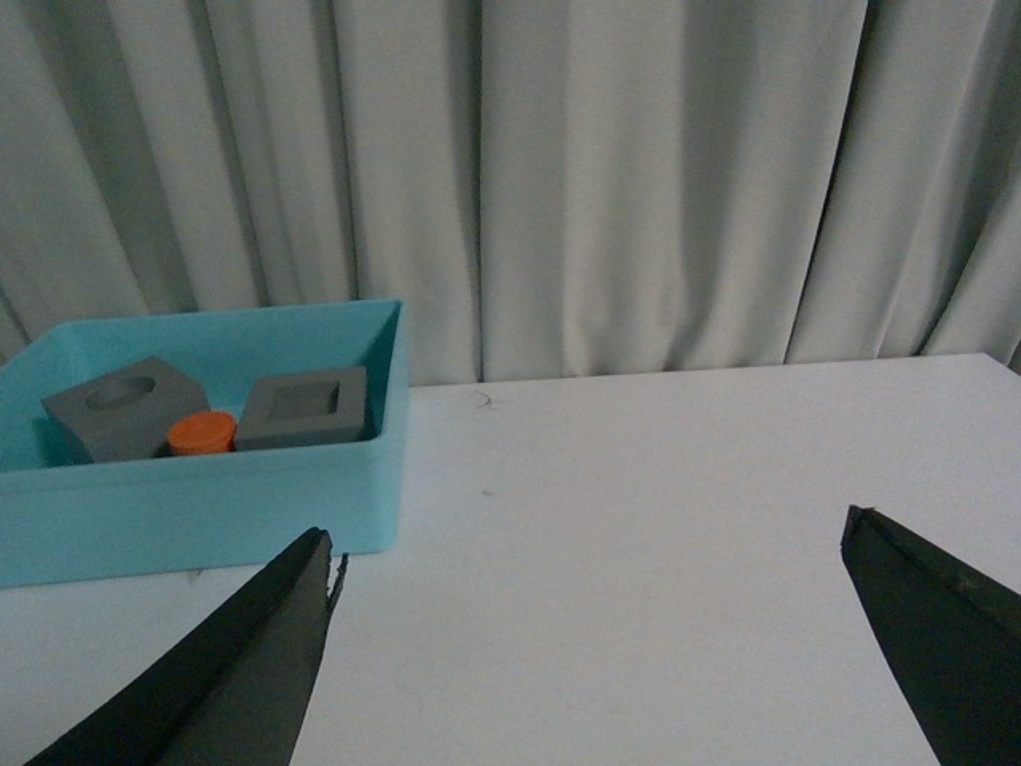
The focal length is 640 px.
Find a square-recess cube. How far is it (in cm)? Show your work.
Pixel: (310, 407)
Endpoints: (243, 415), (365, 403)
Apparent size = sqrt((365 - 243)**2 + (415 - 403)**2) = 123 px
Actual size ~ 8.9 cm
Depth = focal length * actual size / apparent size = 640 * 8.9 / 123 = 46.3 cm
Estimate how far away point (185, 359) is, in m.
0.595
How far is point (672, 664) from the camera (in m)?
0.376
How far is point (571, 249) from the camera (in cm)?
57.9
